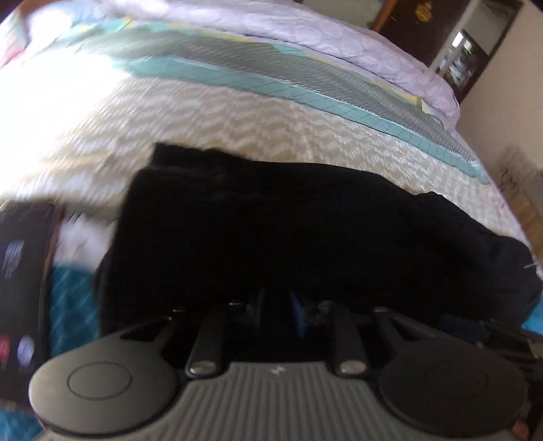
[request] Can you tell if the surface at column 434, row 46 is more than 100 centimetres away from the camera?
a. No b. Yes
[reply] b
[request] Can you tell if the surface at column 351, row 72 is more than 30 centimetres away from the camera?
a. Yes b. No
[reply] a
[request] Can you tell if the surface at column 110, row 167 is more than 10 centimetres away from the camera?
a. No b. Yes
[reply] b
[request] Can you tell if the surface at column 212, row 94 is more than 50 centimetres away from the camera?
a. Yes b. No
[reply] b
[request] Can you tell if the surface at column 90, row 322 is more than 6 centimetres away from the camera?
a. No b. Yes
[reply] b
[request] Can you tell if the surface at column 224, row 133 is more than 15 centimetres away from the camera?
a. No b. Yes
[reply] b
